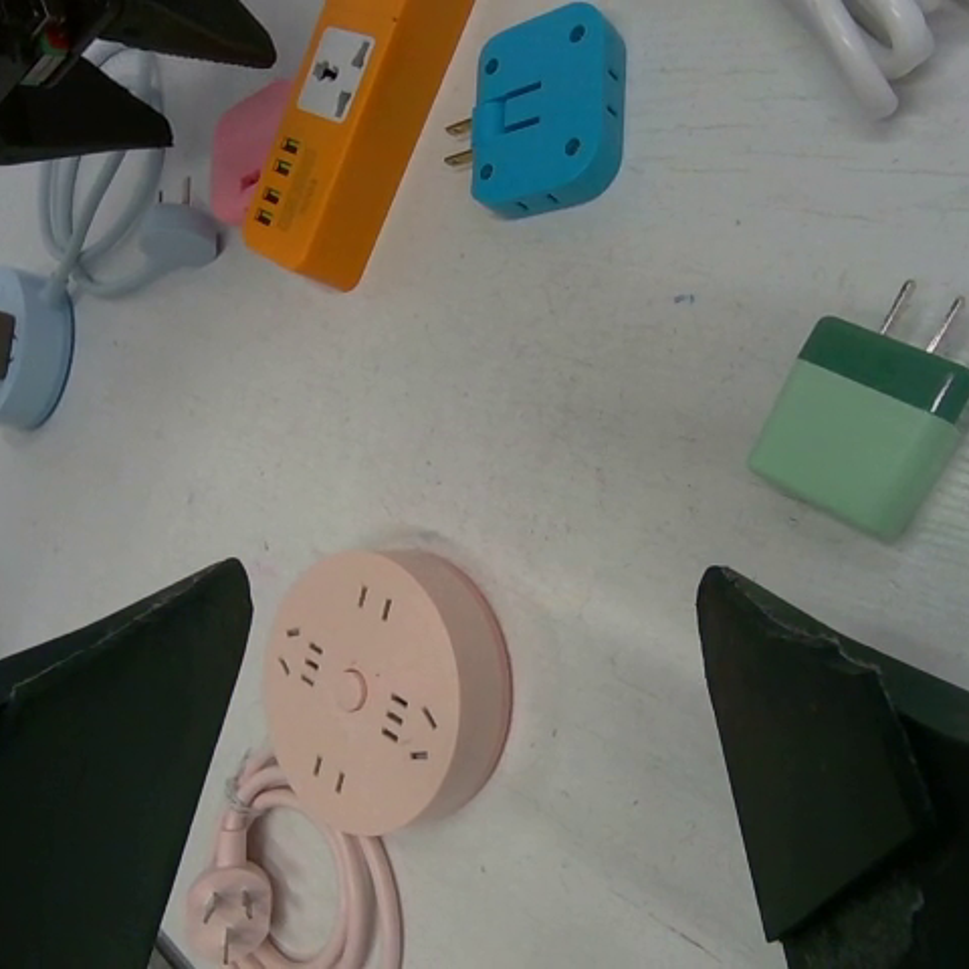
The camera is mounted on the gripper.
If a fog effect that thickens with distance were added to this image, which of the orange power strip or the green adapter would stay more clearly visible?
the green adapter

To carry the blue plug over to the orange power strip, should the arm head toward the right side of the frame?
no

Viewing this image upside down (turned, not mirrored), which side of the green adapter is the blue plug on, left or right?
right

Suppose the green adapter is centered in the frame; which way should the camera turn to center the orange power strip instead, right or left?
left

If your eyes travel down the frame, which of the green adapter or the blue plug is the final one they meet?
the green adapter

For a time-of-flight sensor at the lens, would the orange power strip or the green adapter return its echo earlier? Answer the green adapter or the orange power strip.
the green adapter

